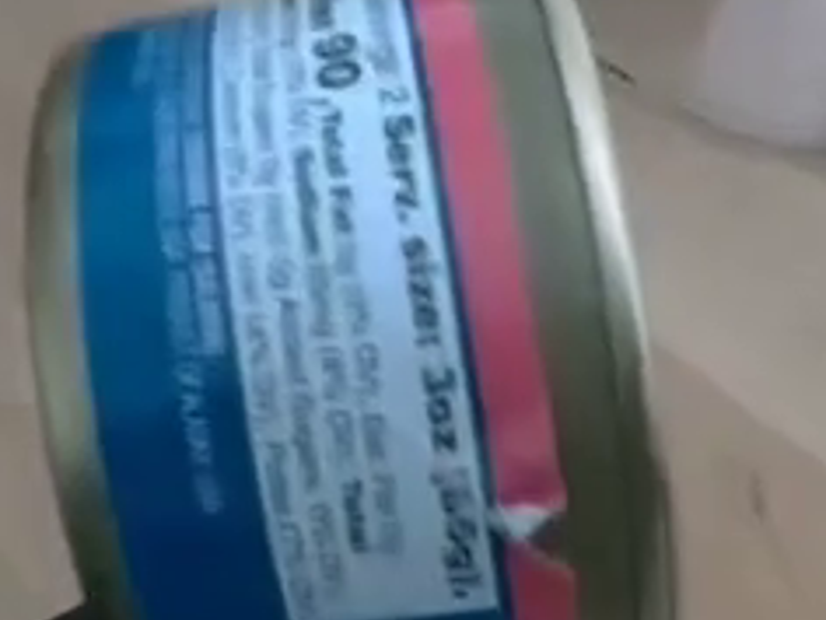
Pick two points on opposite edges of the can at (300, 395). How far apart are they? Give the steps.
Real span ~ 4.3 cm
Opposite edges: (48, 431), (644, 346)
Span in the image = sqrt((644 - 48)**2 + (431 - 346)**2) = 602 px
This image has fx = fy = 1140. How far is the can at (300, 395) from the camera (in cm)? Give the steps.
Depth = focal length * real span / span in the image = 1140 * 4.3 / 602 = 8.1 cm
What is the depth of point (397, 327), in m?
0.079
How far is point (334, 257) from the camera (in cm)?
8.0
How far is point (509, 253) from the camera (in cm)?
8.0
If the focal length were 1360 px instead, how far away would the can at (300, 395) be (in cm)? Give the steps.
Depth = focal length * real span / span in the image = 1360 * 4.3 / 602 = 9.7 cm
